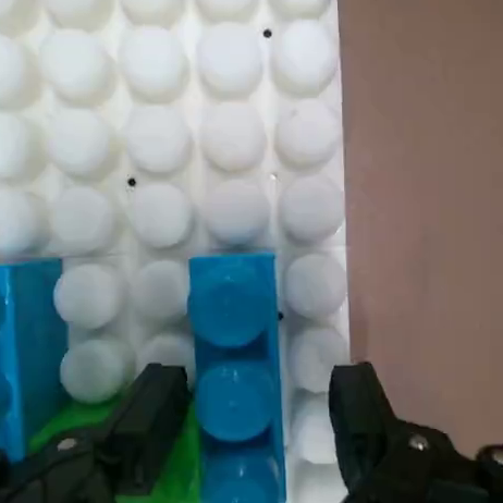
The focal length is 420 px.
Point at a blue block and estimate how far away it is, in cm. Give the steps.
Position in the image: (232, 351)
Opposite edges: (197, 380), (281, 377)
Apparent span = √((281 - 197)² + (380 - 377)²) = 84 px
True span ≈ 2.9 cm
Distance = focal length · true span / apparent span = 420 · 2.9 / 84 = 14.5 cm
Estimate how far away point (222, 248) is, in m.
0.181
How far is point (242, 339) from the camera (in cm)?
13.4
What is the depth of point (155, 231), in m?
0.172
